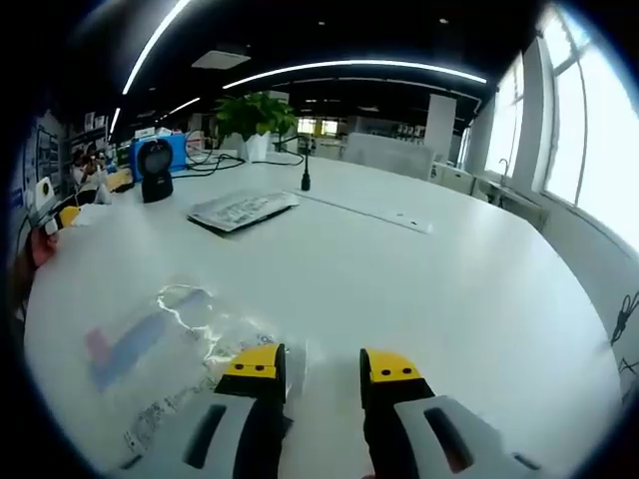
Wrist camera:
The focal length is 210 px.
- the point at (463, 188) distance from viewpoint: 217.8 cm
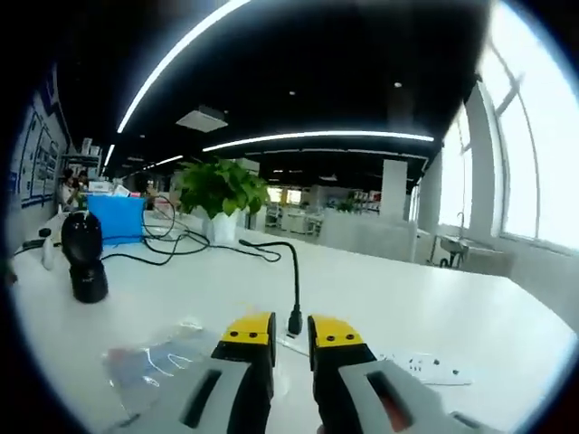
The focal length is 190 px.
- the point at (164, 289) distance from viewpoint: 26.7 cm
